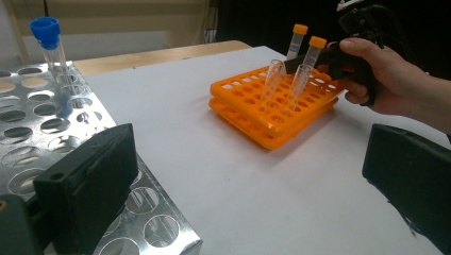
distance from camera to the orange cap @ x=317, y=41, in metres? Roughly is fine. roughly 0.31 metres
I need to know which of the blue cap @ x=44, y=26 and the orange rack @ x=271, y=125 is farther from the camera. the orange rack
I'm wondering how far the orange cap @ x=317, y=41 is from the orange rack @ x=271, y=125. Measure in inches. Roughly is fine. roughly 5 inches
